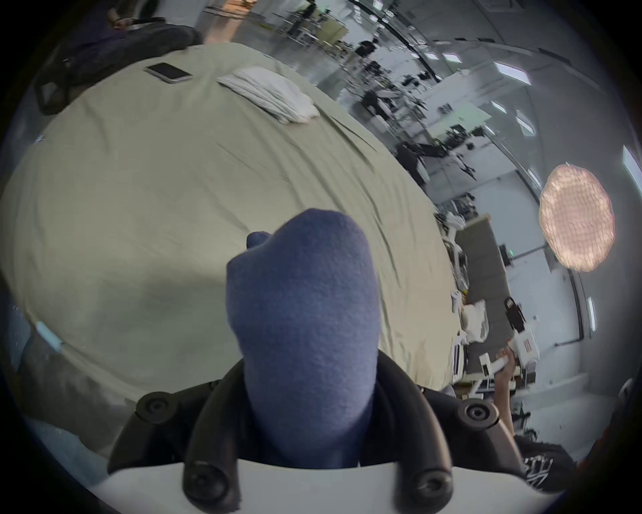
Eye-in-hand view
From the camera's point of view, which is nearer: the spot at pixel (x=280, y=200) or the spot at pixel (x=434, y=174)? The spot at pixel (x=280, y=200)
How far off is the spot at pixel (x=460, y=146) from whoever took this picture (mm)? About 1821 mm
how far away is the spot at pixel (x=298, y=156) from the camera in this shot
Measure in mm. About 374 mm
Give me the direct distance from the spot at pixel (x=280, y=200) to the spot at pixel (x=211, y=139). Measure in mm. About 170 mm
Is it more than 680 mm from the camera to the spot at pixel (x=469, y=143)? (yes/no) Yes
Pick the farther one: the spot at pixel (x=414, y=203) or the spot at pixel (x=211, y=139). The spot at pixel (x=414, y=203)
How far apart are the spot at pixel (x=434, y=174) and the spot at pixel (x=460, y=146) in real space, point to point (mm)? About 1265 mm
